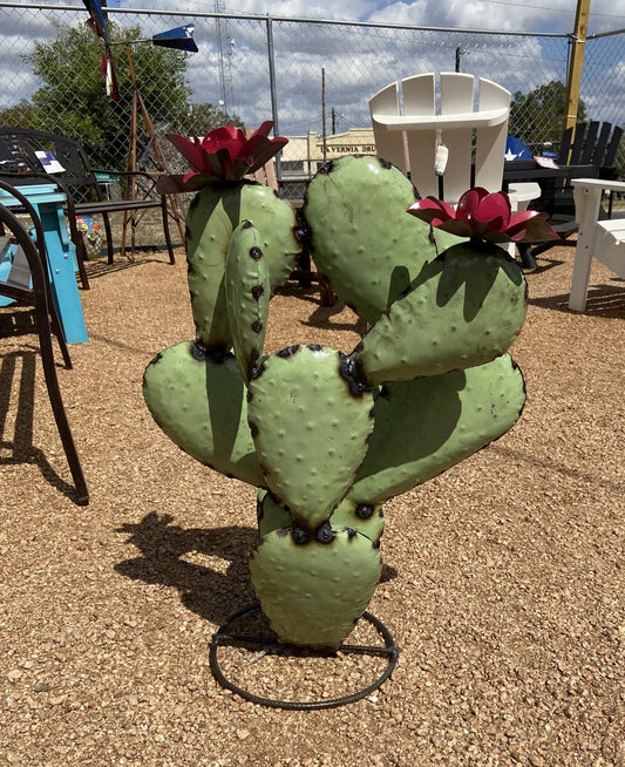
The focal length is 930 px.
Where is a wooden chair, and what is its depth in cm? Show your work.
Pixel: (447, 134)
Opposite edges: (379, 92), (538, 192)
Apparent size = √((538 − 379)² + (192 − 92)²) = 188 px
Actual size ≈ 78.8 cm
Depth = focal length × actual size / apparent size = 930 × 78.8 / 188 = 389.8 cm
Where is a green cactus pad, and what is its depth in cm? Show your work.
Pixel: (308, 428)
Opposite edges: (304, 346), (313, 527)
Apparent size = √((313 − 304)² + (527 − 346)²) = 181 px
Actual size ≈ 30.4 cm
Depth = focal length × actual size / apparent size = 930 × 30.4 / 181 = 156.2 cm
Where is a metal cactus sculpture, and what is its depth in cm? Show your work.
Pixel: (331, 392)
Opposite edges: (306, 645), (359, 160)
Apparent size = √((359 − 306)² + (645 − 160)²) = 488 px
Actual size ≈ 84.0 cm
Depth = focal length × actual size / apparent size = 930 × 84.0 / 488 = 160.1 cm
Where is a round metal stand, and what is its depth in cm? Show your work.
Pixel: (273, 642)
Opposite edges: (210, 660), (393, 667)
Apparent size = √((393 − 210)² + (667 − 660)²) = 183 px
Actual size ≈ 35.3 cm
Depth = focal length × actual size / apparent size = 930 × 35.3 / 183 = 179.4 cm
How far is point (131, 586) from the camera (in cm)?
200.2
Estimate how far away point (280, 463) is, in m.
1.587
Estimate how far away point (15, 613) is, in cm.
192.5
